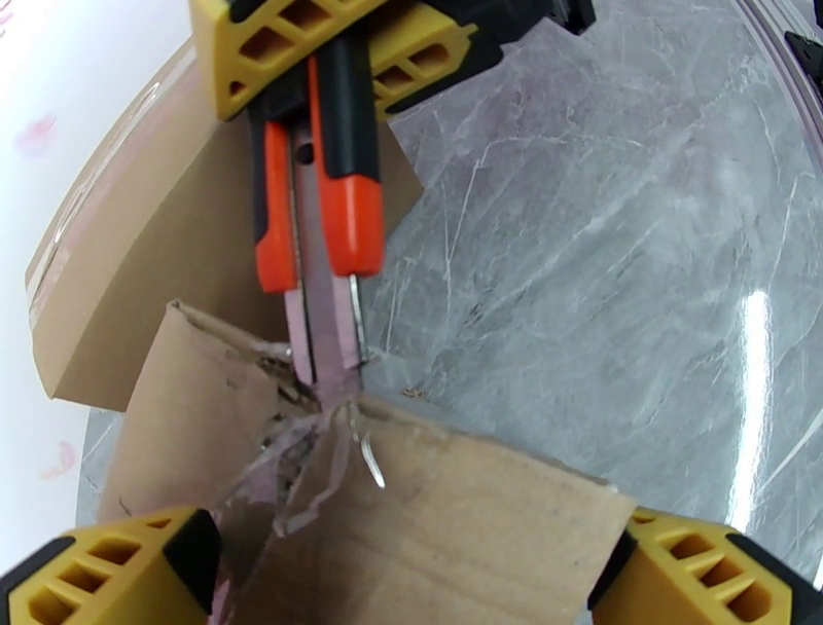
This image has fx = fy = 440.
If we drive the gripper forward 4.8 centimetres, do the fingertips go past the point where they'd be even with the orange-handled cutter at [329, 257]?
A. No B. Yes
B.
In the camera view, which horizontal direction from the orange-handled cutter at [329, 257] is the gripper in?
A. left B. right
B.
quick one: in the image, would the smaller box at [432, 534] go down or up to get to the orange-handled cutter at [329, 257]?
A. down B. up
B.
